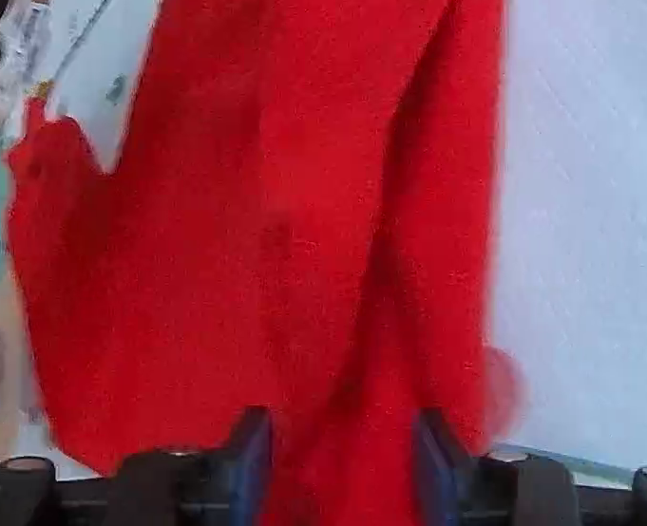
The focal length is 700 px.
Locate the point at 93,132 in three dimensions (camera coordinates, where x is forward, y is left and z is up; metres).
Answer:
(0.440, 0.150, 0.085)

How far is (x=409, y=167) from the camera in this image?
19.1cm

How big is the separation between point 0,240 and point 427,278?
1.615ft

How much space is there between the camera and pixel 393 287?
18.7cm

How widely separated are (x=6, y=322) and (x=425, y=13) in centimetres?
42.7

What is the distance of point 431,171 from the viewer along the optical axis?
0.613 feet

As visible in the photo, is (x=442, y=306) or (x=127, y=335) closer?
(x=442, y=306)

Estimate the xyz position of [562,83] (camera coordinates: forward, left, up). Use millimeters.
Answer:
(178, -64, 48)

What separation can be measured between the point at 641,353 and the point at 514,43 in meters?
0.098

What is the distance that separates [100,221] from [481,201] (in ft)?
0.808

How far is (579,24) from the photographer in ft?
0.582

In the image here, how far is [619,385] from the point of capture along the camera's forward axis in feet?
0.487

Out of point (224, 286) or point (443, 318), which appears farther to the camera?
point (224, 286)

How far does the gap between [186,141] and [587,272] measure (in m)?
0.202

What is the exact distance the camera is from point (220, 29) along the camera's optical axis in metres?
0.314

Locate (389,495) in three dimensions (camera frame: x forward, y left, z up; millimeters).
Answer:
(166, -16, -57)

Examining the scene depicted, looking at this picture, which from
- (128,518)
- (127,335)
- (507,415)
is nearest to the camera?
(128,518)

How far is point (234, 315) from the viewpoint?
0.251 meters

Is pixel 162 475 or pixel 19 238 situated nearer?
pixel 162 475

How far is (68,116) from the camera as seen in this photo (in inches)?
19.18

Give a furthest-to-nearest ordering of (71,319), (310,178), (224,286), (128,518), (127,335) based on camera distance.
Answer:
(71,319)
(127,335)
(224,286)
(310,178)
(128,518)

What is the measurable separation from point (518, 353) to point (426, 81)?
8.0cm

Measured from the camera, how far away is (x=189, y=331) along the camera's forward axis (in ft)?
0.889
